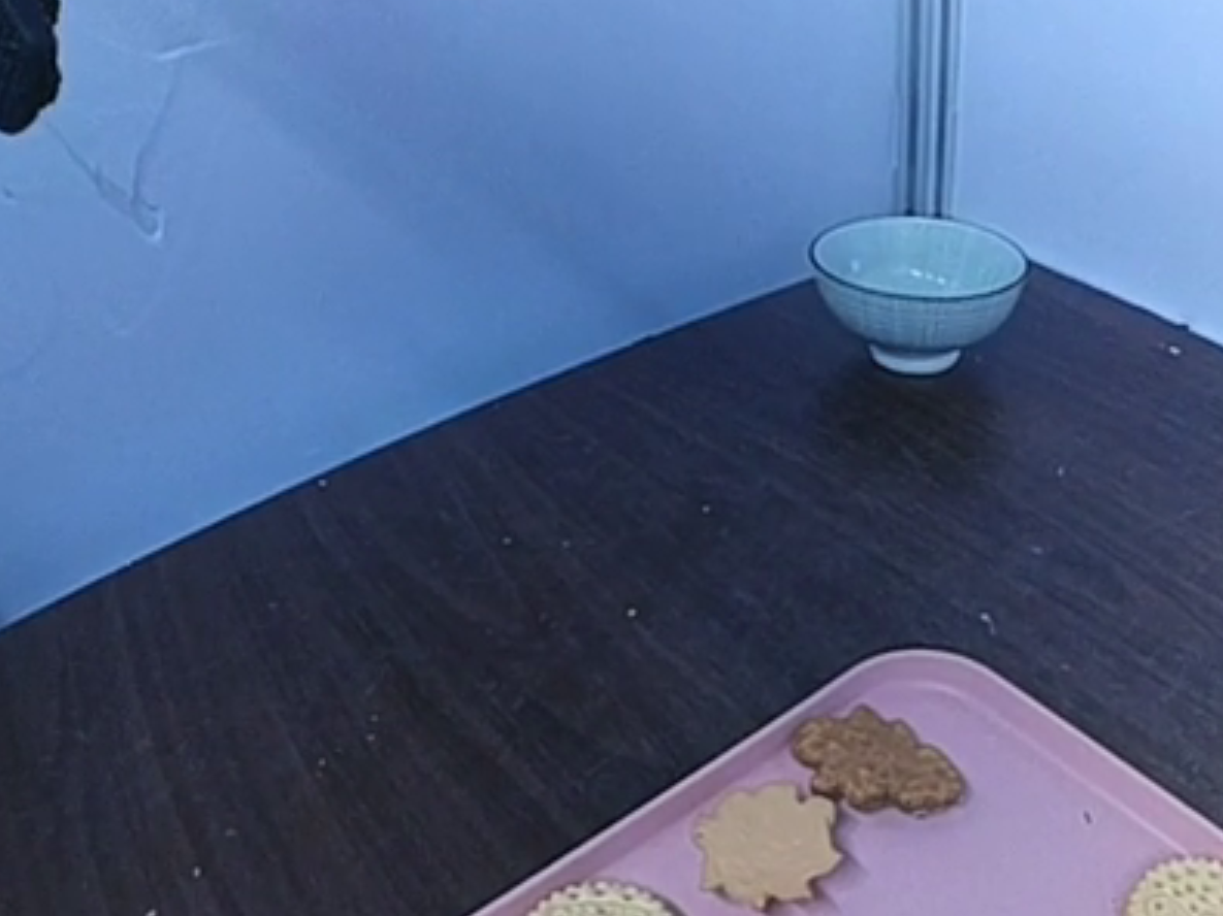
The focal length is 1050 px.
- Would turning the camera left reduce the error in centring the small pale bowl near (x=933, y=301)?
- no
- If I add a logo on one half, which half makes it overlap the small pale bowl near (x=933, y=301), left or right?
- right
